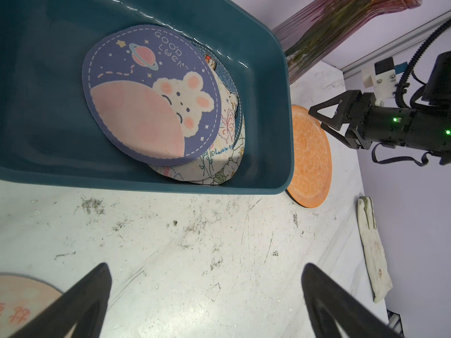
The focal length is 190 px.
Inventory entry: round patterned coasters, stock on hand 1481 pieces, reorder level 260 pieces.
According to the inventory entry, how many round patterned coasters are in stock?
There are 1481 pieces in stock.
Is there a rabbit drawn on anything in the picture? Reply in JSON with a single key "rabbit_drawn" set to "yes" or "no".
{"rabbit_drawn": "yes"}
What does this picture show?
A robot gripper holds the edge of a round orange mat beside a teal bin with round patterned mats in it, all on a worn white surface.
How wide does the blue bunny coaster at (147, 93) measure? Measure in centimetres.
16.9 cm
